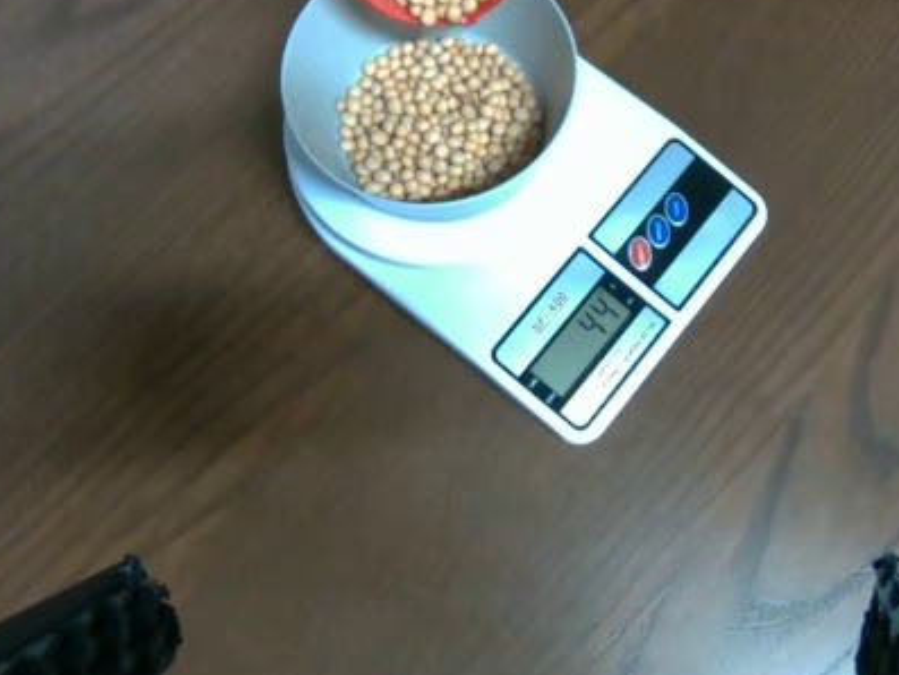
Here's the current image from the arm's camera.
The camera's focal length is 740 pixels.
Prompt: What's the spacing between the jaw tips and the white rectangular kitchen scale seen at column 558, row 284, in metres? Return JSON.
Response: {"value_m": 0.256}

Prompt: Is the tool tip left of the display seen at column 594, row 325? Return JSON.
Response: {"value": true}

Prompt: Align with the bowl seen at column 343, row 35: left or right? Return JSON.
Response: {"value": "left"}

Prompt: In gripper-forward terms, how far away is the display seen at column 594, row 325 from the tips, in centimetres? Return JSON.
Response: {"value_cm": 24.3}

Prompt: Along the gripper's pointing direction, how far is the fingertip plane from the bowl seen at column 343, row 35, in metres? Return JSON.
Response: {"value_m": 0.279}

